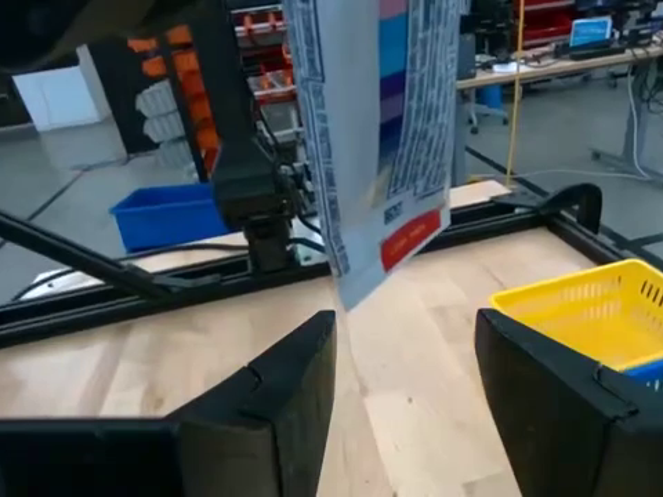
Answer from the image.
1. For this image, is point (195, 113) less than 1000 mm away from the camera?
no
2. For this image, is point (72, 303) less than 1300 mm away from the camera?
yes
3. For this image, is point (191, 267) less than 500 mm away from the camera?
no
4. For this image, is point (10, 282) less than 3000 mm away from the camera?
yes
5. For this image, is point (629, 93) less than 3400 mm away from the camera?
yes
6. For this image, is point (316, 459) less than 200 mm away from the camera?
yes
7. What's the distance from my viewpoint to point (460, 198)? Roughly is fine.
Its depth is about 684 mm.
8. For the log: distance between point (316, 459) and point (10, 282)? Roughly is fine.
Close to 2901 mm.
